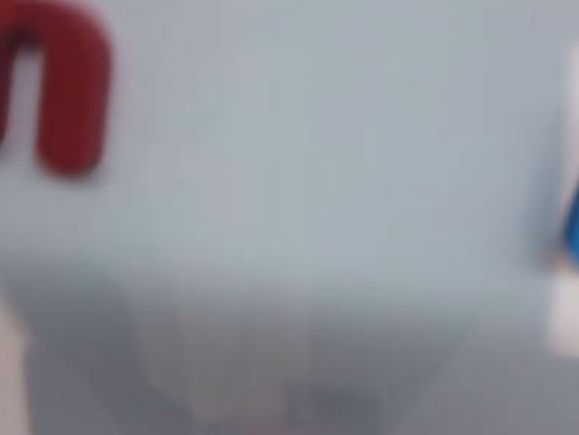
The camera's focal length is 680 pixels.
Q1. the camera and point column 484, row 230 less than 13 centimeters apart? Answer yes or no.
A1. Yes.

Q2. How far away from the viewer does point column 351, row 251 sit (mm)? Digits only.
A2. 90

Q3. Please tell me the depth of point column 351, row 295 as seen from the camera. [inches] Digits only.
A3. 4

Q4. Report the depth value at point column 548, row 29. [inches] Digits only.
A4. 3

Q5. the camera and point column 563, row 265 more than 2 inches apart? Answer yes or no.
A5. Yes.

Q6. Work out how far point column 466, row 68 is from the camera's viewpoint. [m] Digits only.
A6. 0.08

